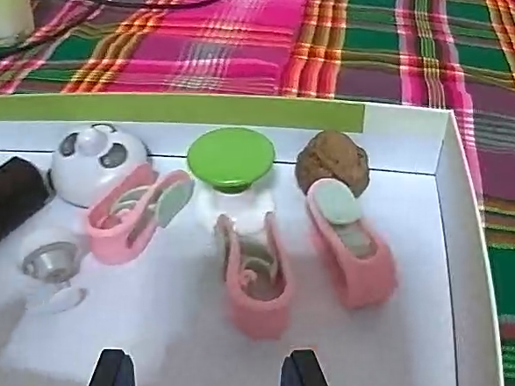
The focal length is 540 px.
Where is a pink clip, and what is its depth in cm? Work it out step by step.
Location: (257, 265)
Endpoints: (252, 236), (266, 339)
Size in the image = sqrt((266 - 252)**2 + (339 - 236)**2) = 104 px
True size ~ 3.7 cm
Distance = focal length * true size / size in the image = 540 * 3.7 / 104 = 19.2 cm
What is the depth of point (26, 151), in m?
0.266
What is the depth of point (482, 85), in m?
0.277
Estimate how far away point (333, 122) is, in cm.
21.7
